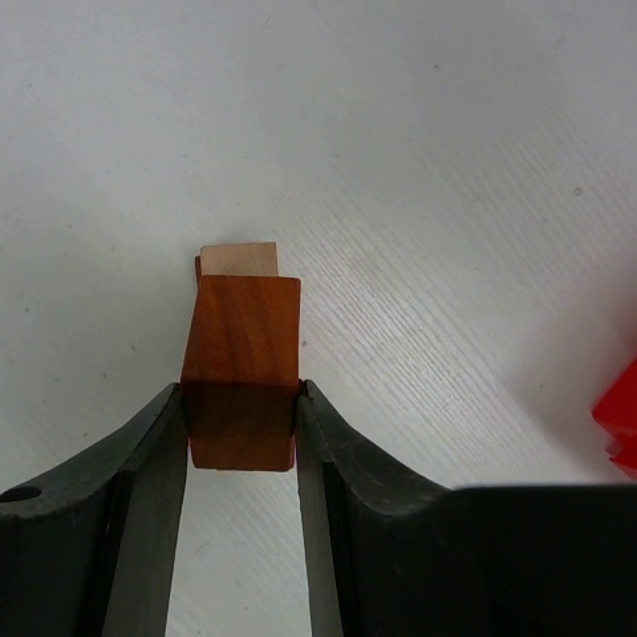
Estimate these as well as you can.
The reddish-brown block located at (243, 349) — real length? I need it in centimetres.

5.8 cm

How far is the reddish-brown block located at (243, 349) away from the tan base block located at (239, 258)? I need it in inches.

2.8 in

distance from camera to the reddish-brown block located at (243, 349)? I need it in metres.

0.143 m

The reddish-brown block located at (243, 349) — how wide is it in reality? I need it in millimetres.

30 mm

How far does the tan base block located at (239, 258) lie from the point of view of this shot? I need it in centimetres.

20.5 cm

